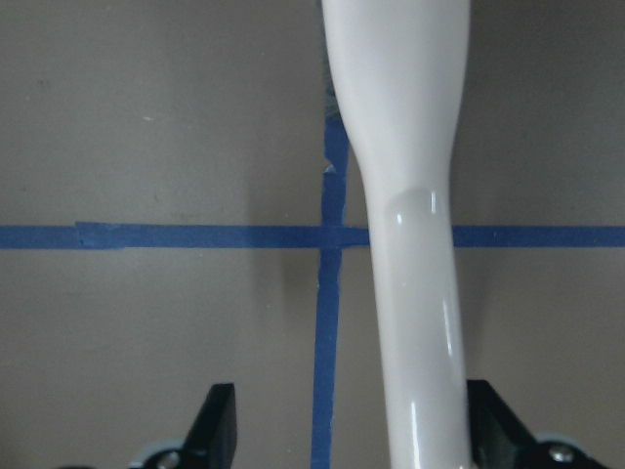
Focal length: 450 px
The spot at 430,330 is 6.5 centimetres above the table.
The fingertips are 4.7 centimetres off the table.
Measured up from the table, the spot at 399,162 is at 5.5 centimetres.
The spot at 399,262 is 5.9 centimetres above the table.
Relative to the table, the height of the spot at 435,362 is 6.7 centimetres.
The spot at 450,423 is 7.2 centimetres above the table.
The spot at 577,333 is 0.0 centimetres above the table.
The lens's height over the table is 17.7 centimetres.
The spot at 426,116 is 5.4 centimetres above the table.
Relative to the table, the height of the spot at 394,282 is 5.9 centimetres.
